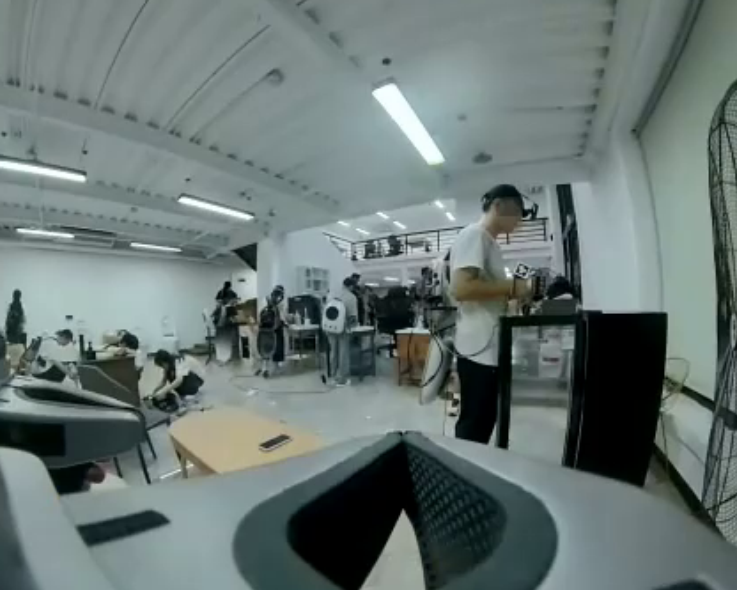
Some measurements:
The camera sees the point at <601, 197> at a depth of 227.6cm.
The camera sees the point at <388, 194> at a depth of 418.8cm.
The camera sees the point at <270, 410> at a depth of 287.8cm.
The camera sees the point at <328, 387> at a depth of 379.5cm.
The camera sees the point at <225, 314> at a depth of 514.1cm.
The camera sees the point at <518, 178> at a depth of 315.1cm.
